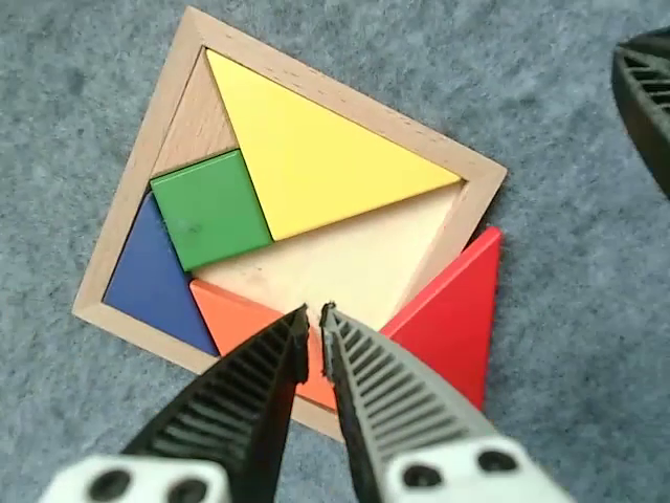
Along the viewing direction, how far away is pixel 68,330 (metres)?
It's 0.194 metres away.
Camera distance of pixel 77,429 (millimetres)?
Its depth is about 203 millimetres.
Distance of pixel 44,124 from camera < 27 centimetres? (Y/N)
Y
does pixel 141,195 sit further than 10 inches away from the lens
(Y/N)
N
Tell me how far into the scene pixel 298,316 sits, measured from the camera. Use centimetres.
About 12.4 centimetres from the camera.
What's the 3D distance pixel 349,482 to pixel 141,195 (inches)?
approx 5.5 inches
